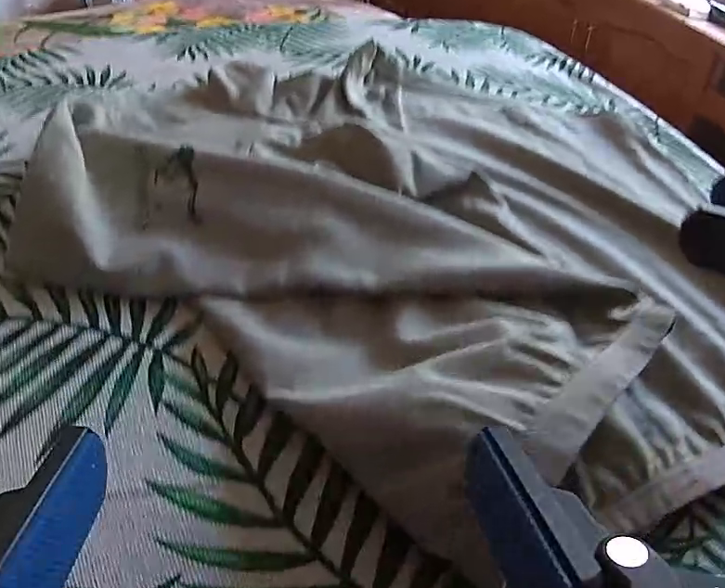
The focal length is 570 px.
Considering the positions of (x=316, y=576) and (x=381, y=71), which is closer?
(x=316, y=576)

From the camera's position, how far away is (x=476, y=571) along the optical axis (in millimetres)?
131

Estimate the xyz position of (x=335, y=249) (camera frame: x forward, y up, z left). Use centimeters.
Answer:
(20.7, 1.6, 1.0)

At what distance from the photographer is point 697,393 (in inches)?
7.46

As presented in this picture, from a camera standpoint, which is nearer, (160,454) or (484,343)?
(160,454)

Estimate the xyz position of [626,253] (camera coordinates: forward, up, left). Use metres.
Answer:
(0.250, 0.018, -0.124)

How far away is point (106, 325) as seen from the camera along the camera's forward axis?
0.17 meters

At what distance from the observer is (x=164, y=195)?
0.682 ft

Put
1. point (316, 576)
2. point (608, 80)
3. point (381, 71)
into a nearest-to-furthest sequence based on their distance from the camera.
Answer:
1. point (316, 576)
2. point (381, 71)
3. point (608, 80)

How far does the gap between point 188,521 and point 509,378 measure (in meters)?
0.10

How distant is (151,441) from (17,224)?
3.91 inches

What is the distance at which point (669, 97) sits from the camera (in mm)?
1272

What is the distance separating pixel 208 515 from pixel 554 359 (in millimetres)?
108

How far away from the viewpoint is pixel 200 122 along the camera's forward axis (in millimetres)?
275

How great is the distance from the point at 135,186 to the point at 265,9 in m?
1.31

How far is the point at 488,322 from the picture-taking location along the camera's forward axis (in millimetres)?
187

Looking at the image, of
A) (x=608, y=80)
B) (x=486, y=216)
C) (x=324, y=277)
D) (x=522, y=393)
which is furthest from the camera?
(x=608, y=80)

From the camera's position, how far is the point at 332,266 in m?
0.20

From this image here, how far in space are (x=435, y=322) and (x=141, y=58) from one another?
281mm

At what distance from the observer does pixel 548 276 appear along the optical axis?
20.1cm

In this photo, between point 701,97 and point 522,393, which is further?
point 701,97

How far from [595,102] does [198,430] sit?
15.19 inches

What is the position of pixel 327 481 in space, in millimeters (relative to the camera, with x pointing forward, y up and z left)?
(149, -50, 9)
